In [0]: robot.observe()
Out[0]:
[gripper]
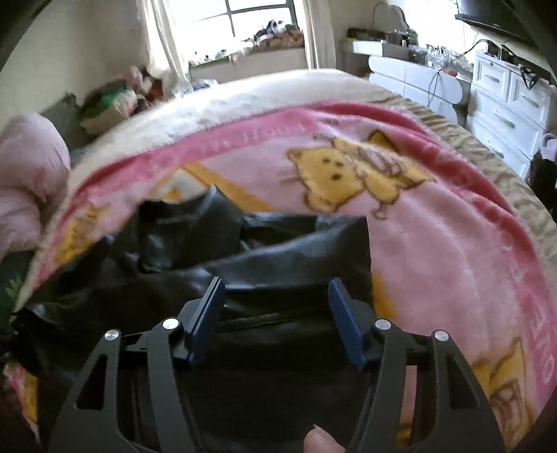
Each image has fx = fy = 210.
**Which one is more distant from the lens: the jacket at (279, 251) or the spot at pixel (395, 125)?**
the spot at pixel (395, 125)

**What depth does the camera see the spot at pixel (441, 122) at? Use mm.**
about 401 mm

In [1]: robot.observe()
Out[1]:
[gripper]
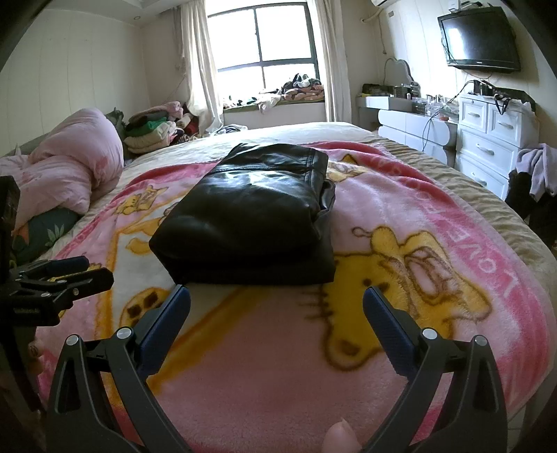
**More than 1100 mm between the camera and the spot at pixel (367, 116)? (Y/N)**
Y

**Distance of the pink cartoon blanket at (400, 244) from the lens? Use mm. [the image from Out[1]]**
about 246 mm

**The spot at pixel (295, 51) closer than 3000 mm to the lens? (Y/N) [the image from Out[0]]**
Y

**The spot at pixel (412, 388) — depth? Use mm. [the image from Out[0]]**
about 103 mm

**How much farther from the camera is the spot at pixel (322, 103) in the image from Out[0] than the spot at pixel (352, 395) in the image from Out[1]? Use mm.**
362 mm

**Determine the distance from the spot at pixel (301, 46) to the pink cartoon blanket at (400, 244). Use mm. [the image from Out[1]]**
about 3666 mm

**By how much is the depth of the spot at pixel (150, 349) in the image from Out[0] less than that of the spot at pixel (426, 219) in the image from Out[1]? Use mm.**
231 mm

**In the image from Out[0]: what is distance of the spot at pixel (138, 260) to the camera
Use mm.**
about 210 mm

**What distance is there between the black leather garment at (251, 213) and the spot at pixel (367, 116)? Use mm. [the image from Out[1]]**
about 2938 mm

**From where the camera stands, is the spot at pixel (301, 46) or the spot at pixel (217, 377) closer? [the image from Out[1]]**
the spot at pixel (217, 377)

